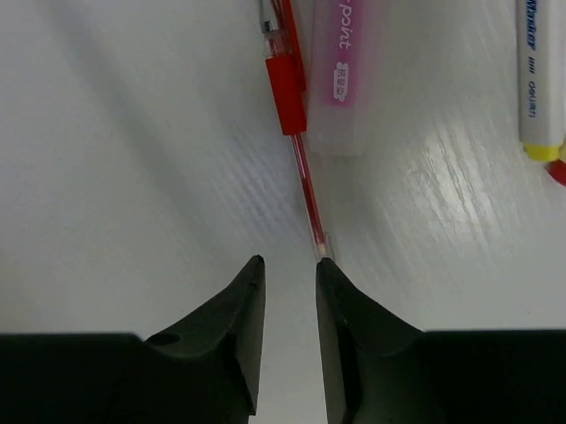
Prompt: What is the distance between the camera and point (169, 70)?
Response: About 0.16 m from the camera.

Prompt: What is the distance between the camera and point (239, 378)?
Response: About 0.08 m from the camera.

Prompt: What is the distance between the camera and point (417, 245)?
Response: About 0.17 m from the camera.

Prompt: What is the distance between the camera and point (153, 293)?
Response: About 0.21 m from the camera.

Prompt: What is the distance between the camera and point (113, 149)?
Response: About 0.18 m from the camera.

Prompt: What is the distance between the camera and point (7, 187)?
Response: About 0.21 m from the camera.

